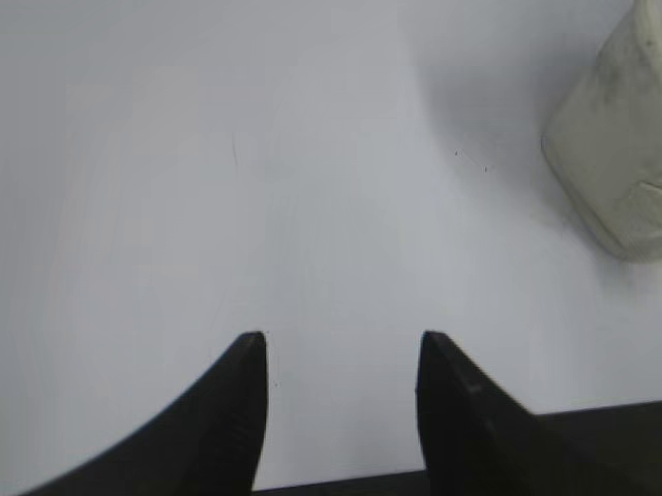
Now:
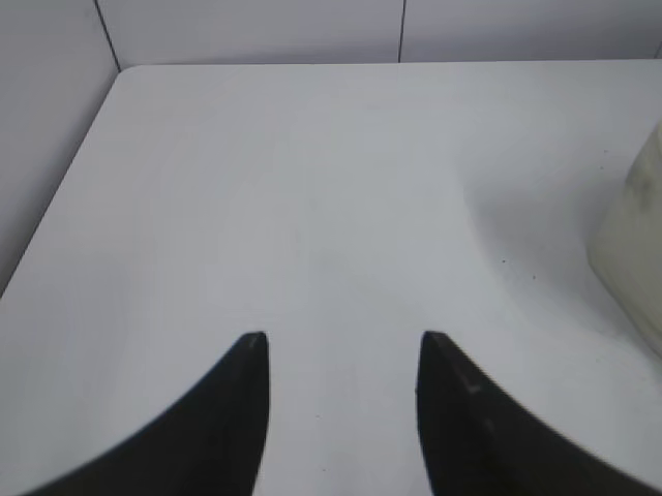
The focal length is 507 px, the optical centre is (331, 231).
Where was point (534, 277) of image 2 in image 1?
[486, 168]
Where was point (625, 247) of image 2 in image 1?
[581, 139]
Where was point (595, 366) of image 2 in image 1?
[539, 259]
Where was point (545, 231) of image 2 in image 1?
[500, 116]
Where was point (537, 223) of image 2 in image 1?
[492, 107]
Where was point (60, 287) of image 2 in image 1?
out of view
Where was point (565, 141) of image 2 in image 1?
[526, 5]
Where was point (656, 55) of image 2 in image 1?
out of view
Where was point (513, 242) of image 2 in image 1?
[467, 129]
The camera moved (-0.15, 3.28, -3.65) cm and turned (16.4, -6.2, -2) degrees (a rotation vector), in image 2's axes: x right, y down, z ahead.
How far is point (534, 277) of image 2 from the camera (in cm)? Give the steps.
In image 1: (486, 168)
Lens distortion: small
With the camera's turn undone = (486, 168) rotated by (-16.4, 6.2, 2) degrees = (550, 321)
Disparity in y = 321 - 277 = 44 px
Pixels from centre = 321 - 231 = 90 px
Depth = (focal length * move down - pixels from centre * move ahead) / disparity = (507 * 3.28 - 90 * (-3.65)) / 44 = (1662.96 - (-328.5)) / 44 = 1991.46 / 44 = 45.3 cm
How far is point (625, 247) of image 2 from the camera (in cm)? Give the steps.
In image 1: (581, 139)
Lens distortion: small
With the camera's turn undone = (581, 139) rotated by (-16.4, 6.2, 2) degrees = (652, 295)
Disparity in y = 295 - 247 = 48 px
Pixels from centre = 295 - 231 = 64 px
Depth = (focal length * move down - pixels from centre * move ahead) / disparity = (507 * 3.28 - 64 * (-3.65)) / 48 = (1662.96 - (-233.6)) / 48 = 1896.56 / 48 = 39.5 cm
